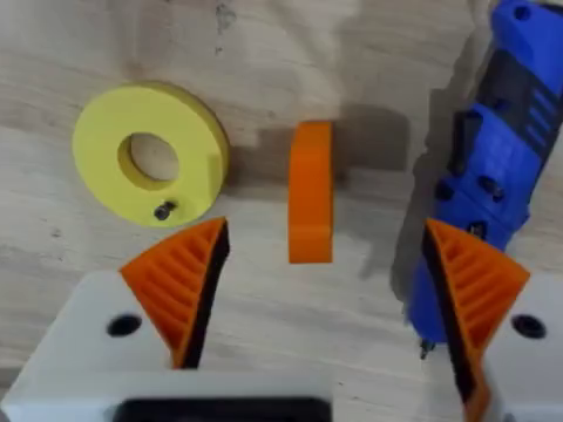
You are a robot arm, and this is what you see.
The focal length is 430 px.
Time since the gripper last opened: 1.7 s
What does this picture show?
It shows my open gripper over a pale wooden surface with a yellow ring, an orange piece and a blue and black tool on it.
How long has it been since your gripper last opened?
1.7 seconds
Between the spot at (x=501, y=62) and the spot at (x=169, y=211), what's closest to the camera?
The spot at (x=501, y=62)
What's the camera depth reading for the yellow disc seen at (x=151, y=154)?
0.273 m
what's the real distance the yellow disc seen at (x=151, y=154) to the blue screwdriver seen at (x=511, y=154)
0.207 m
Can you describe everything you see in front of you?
A yellow ring with a hole in the middle, an upright orange piece and a blue tool with black parts are on a pale wooden surface. My two gripper fingers, with ribbed orange pads, reach in from the bottom of the view. The orange piece is in the middle, with the ring to its left and the blue tool to its right.
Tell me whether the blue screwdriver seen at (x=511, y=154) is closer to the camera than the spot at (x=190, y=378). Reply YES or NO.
NO
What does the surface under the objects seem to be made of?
Light-coloured wood
